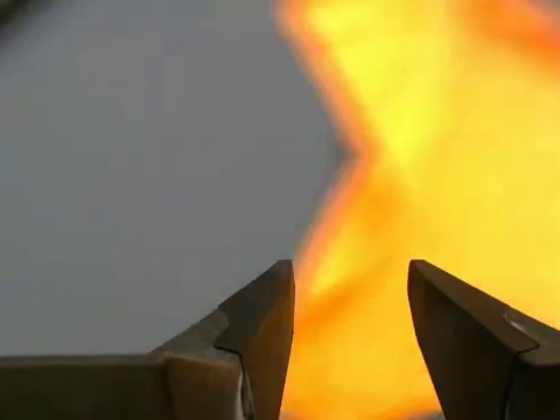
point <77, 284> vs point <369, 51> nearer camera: point <77, 284>
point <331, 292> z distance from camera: 0.205 metres
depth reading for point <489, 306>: 0.072 metres
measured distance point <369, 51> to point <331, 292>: 0.215 metres
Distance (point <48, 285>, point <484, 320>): 0.204 metres
